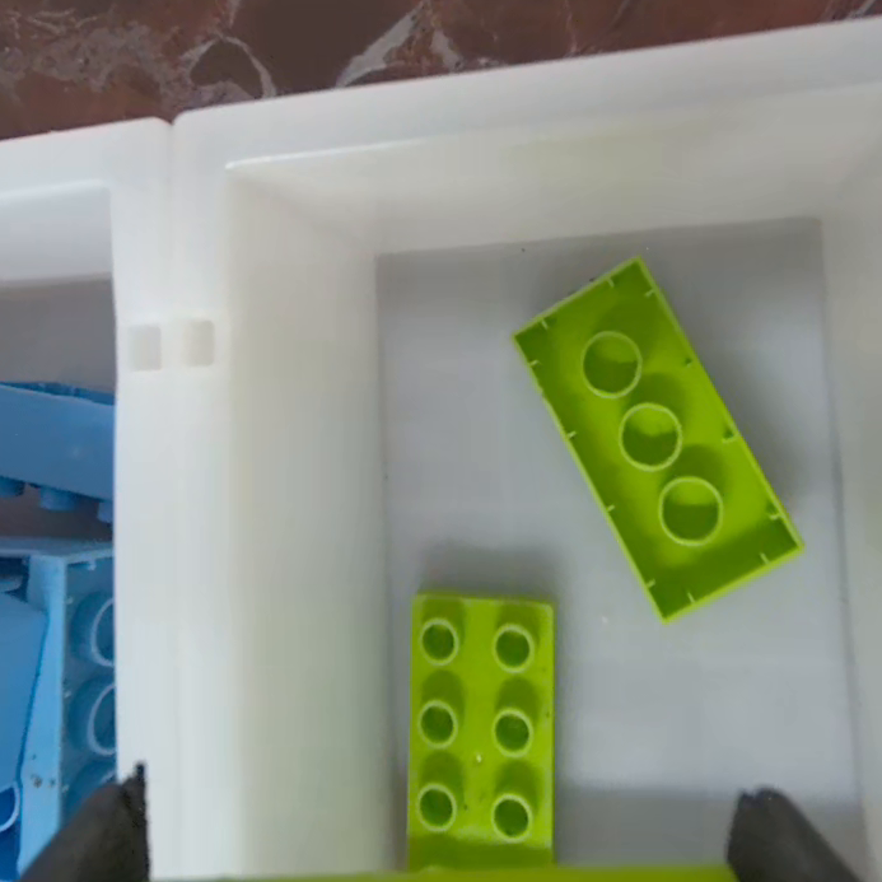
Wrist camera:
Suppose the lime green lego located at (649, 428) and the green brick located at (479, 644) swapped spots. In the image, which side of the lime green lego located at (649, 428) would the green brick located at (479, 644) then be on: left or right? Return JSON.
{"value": "right"}
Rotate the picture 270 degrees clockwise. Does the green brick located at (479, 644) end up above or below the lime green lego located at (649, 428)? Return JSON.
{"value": "below"}
